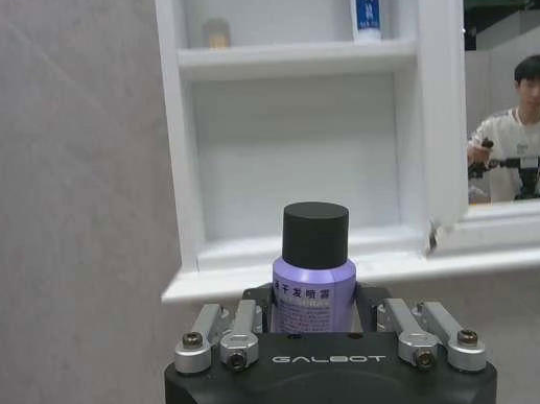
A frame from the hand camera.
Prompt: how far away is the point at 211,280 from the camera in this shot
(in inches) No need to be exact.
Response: ~17 in

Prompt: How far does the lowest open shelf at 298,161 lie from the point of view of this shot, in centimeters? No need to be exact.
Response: ~52 cm

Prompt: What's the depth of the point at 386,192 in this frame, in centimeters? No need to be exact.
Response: ~53 cm

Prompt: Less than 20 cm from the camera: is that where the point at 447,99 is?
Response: no

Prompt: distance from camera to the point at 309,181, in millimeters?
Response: ~528 mm

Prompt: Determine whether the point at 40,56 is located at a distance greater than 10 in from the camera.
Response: yes

